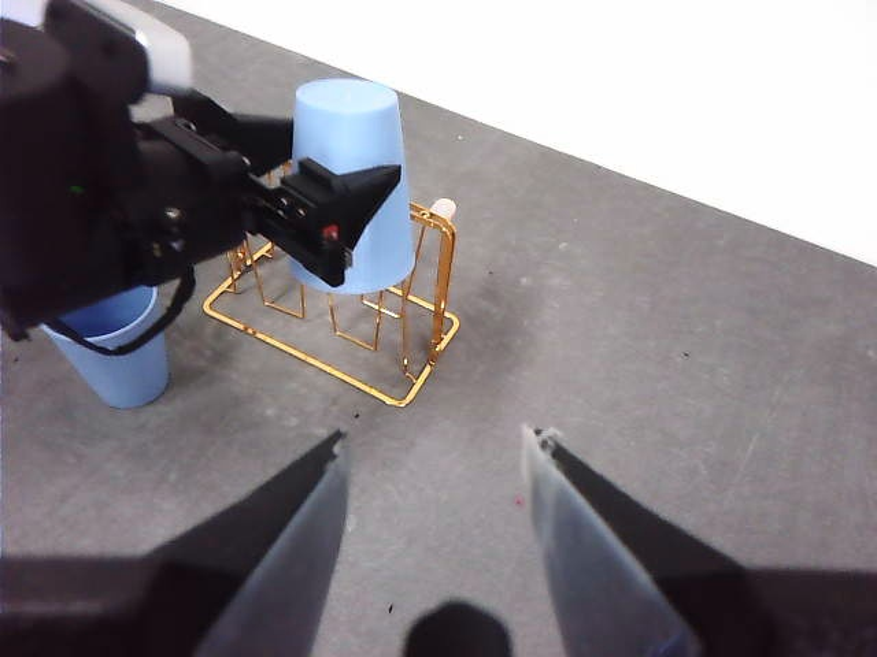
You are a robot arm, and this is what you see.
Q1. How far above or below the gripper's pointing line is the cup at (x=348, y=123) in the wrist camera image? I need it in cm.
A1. up 5.5 centimetres

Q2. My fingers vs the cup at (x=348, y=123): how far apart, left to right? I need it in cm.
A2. left 5.0 centimetres

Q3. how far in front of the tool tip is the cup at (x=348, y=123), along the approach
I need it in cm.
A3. 21.5 centimetres

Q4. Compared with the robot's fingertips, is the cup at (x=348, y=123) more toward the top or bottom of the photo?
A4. top

